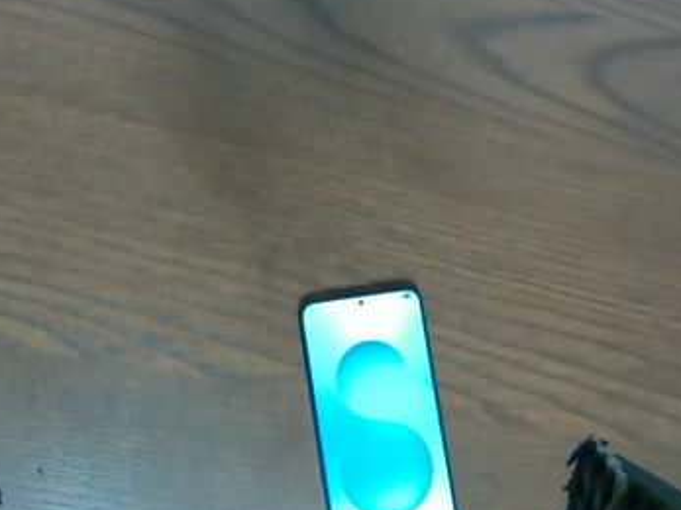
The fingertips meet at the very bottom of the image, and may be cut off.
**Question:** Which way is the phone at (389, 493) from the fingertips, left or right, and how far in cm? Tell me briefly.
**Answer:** Roughly 5.8 centimeters to the right for the phone at (389, 493).

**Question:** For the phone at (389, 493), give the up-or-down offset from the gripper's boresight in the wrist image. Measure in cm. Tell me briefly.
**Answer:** Around 20.3 centimeters down, I think.

